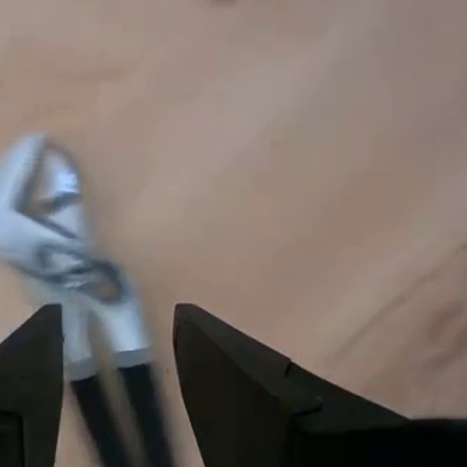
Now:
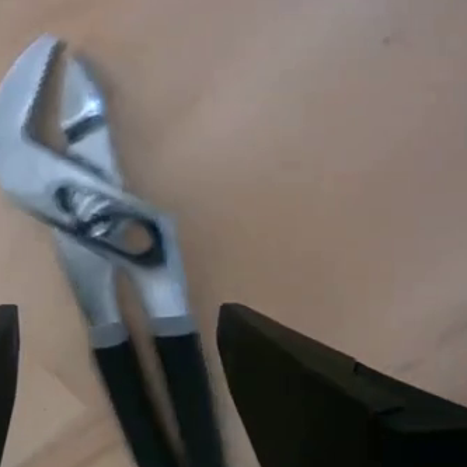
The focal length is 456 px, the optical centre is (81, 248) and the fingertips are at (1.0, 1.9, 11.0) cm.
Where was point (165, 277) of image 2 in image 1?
[126, 317]
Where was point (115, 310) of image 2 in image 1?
[87, 347]
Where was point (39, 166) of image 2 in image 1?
[24, 231]
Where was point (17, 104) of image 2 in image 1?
[7, 183]
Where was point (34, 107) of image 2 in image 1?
[20, 185]
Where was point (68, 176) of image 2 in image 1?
[47, 238]
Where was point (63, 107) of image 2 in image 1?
[44, 185]
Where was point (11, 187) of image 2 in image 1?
out of view
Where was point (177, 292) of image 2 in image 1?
[136, 329]
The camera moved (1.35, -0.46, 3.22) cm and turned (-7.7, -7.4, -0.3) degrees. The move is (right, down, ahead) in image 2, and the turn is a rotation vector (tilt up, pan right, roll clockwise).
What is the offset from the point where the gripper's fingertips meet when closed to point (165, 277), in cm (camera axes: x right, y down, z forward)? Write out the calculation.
Match in image 1: (126, 317)
Lens distortion: small
With the camera's turn undone = (126, 317) rotated by (7.7, 7.4, 0.3) degrees = (186, 256)
Disparity in x = 186 - 165 = 21 px
Pixels from centre = 186 - 81 = 105 px
Depth = (focal length × move right - pixels from centre × move ahead) / disparity = (456 × 1.35 - 105 × 3.22) / 21 = (615.6 - 338.1) / 21 = 277.5 / 21 = 13.2 cm
Right of the camera = (x - centre x) × depth / focal length = (165 - 81) × 13.2 / 456 = 2.4 cm
Down from the camera = (y - centre y) × depth / focal length = (277 - 248) × 13.2 / 456 = 0.8 cm
From the fingertips = (right, down, depth) - fingertips = (2.4, 0.8, 13.2) - (1.0, 1.9, 11.0) = (1.4, -1.1, 2.2) cm
Between the fingers? no
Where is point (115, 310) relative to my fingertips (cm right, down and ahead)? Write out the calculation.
Match in image 1: (87, 347)
Lens distortion: small
With the camera's turn undone = (87, 347) rotated by (7.7, 7.4, 0.3) degrees = (145, 285)
Disparity in x = 145 - 115 = 30 px
Pixels from centre = 145 - 81 = 64 px
Depth = (focal length × move right - pixels from centre × move ahead) / disparity = (456 × 1.35 - 64 × 3.22) / 30 = (615.6 - 206.08) / 30 = 409.52 / 30 = 13.7 cm
Right of the camera = (x - centre x) × depth / focal length = (115 - 81) × 13.7 / 456 = 1.0 cm
Down from the camera = (y - centre y) × depth / focal length = (310 - 248) × 13.7 / 456 = 1.9 cm
From the fingertips = (right, down, depth) - fingertips = (1.0, 1.9, 13.7) - (1.0, 1.9, 11.0) = (0.0, 0.0, 2.7) cm
Between the fingers? no
